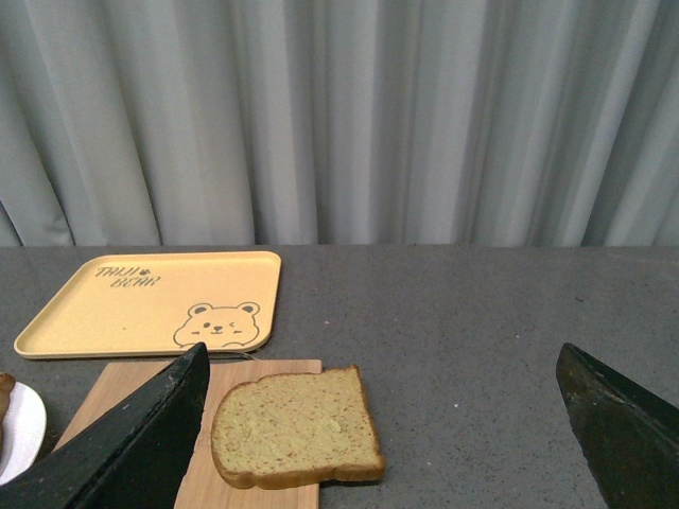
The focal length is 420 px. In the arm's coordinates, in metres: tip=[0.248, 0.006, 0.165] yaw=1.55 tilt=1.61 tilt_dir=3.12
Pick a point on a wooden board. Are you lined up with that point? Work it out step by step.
Wooden board: at (114, 390)
Spot straight below the gripper: below the image
Gap right in the image ≈ -0.253 m
Gap up in the image ≈ 0.245 m
Image right, in the arm's axes = (cos(yaw), sin(yaw)) = (cos(1.55), sin(1.55)) = (0.021, 1.000)
Image up, in the arm's axes = (-sin(yaw), cos(yaw)) = (-1.000, 0.021)
Move = gap right * image right + gap up * image up = -0.253 * (0.021, 1.000) + 0.245 * (-1.000, 0.021) = (-0.250, -0.248) m
Goal = tip + move = (0.248, 0.006) + (-0.250, -0.248) = (-0.002, -0.242) m
Distance to move = sqrt((-0.250)^2 + (-0.248)^2) = 0.352 m
Lined up (within 0.02 m)? 0.352 >= 0.02, so no
